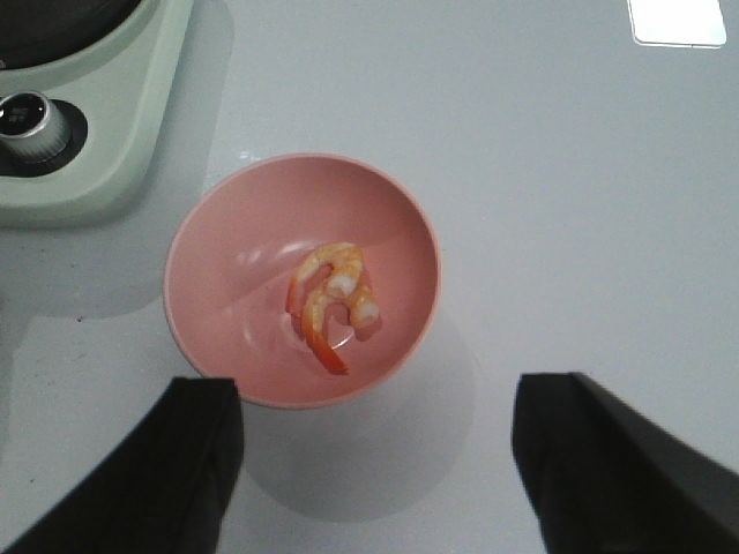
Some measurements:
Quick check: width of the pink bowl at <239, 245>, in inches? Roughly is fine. approximately 5 in
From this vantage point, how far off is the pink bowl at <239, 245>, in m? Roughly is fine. approximately 0.32 m
